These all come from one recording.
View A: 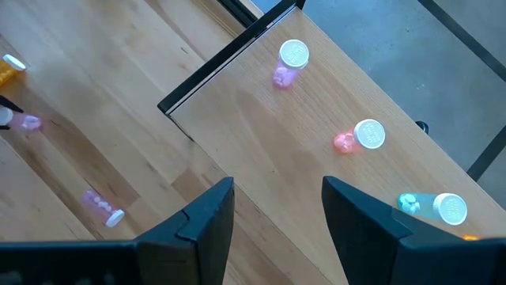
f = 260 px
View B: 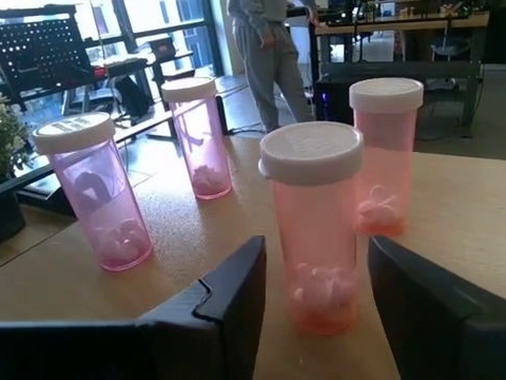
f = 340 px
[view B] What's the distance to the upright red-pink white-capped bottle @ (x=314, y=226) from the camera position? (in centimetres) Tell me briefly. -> Maybe 8.4 centimeters.
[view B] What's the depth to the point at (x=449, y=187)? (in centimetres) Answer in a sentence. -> It's roughly 16.9 centimeters from the lens.
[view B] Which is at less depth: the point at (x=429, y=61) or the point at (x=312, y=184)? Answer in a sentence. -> The point at (x=312, y=184) is closest.
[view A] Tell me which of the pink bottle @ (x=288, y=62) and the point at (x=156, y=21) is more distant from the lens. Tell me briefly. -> Probably the point at (x=156, y=21).
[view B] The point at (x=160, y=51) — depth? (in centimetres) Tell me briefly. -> Maybe 272.7 centimeters.
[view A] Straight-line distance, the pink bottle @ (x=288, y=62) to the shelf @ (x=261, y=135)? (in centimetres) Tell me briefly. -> Around 8.4 centimeters, point to point.
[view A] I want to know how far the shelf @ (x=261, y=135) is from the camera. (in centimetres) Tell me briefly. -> Looks like 27.9 centimeters.
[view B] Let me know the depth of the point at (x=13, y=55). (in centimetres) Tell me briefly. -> Approximately 192.3 centimeters.
